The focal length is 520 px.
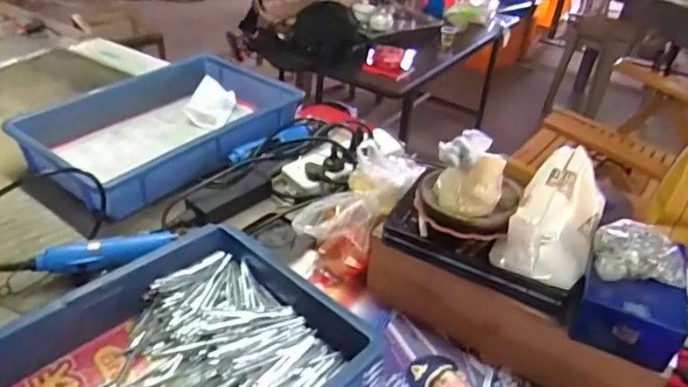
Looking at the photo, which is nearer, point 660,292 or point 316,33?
point 660,292

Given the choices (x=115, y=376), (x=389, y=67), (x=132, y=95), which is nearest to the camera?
(x=115, y=376)

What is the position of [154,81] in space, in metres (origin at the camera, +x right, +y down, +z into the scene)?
(-0.381, -0.225, 1.055)

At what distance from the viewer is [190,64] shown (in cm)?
109.8

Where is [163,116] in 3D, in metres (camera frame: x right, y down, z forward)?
(-0.366, -0.155, 1.061)

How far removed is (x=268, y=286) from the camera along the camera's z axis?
0.65 m

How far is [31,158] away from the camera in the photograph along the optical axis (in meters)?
0.88

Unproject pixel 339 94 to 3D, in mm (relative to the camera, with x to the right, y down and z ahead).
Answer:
(-26, -528, 2787)

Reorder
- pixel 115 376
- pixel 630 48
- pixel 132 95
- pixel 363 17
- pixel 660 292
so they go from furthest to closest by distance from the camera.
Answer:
pixel 630 48 → pixel 363 17 → pixel 132 95 → pixel 115 376 → pixel 660 292

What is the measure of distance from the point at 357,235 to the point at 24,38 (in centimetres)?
123.8

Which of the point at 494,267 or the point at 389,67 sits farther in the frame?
the point at 389,67

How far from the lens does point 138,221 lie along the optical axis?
2.672ft

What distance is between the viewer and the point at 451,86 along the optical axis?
2383 mm

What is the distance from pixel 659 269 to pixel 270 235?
1.657 feet

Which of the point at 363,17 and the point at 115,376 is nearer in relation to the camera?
the point at 115,376

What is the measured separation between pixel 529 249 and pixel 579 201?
10.2 centimetres

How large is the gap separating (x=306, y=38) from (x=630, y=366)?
142.7cm

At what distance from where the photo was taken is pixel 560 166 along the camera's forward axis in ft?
1.97

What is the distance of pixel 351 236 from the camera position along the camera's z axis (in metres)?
0.67

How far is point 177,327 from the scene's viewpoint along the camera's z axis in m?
0.59

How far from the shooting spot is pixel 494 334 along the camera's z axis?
1.987 feet

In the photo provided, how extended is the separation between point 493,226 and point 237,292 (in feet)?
1.02

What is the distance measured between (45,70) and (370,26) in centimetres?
111.8
